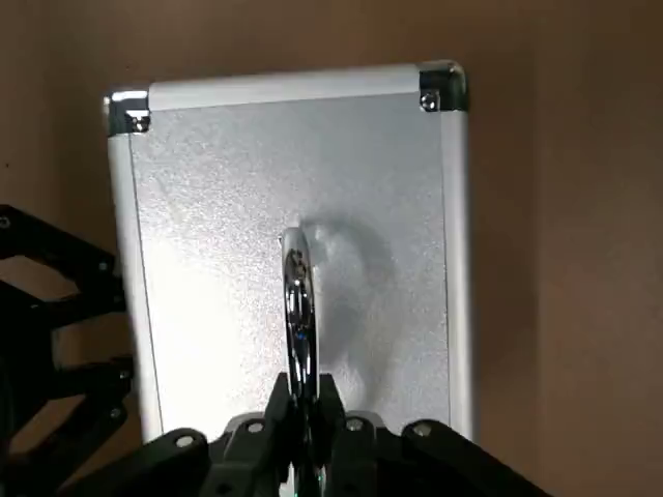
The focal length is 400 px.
Along the viewing direction, how far away is point column 186, row 353? Report lengths in millimeters. Roughly is fine.
183 millimeters
Along the viewing direction, how far away is the thin flat metal handle at pixel column 297, row 290? Report lengths in millimeters. Roughly is fine.
141 millimeters
Along the viewing direction, how far away is point column 278, row 161? Report lengths in millimeters. Roughly is fine.
172 millimeters
Along the viewing direction, how far away is point column 628, row 270? Report lengths in millimeters. Roughly is fine.
310 millimeters
Along the viewing direction, how far away is point column 214, row 247? Report lengths in millimeters. Roughly is fine.
178 millimeters
Along the viewing direction, how far away is point column 169, row 65? Report lengths in millimeters. Roughly is fine.
322 millimeters
In this picture, how far from the camera is point column 356, row 425? Report lengths in millimeters. Roughly is fine.
109 millimeters
